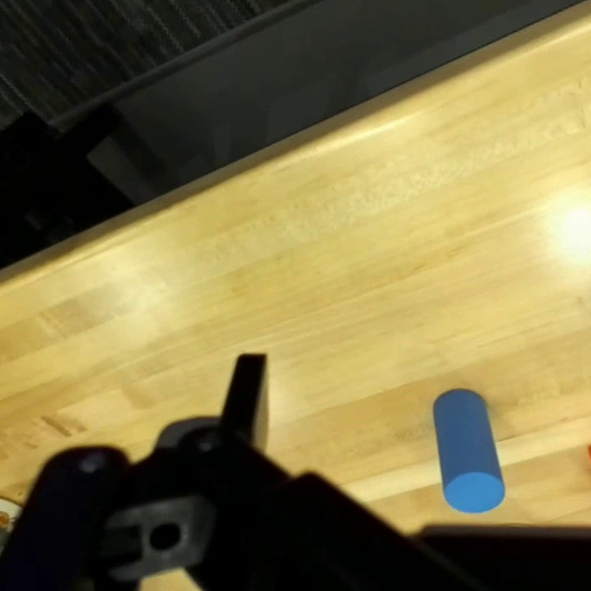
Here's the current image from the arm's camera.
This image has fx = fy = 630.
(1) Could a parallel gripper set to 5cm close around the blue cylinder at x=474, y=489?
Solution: Yes.
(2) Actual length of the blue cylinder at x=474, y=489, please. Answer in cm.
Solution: 8.3cm.
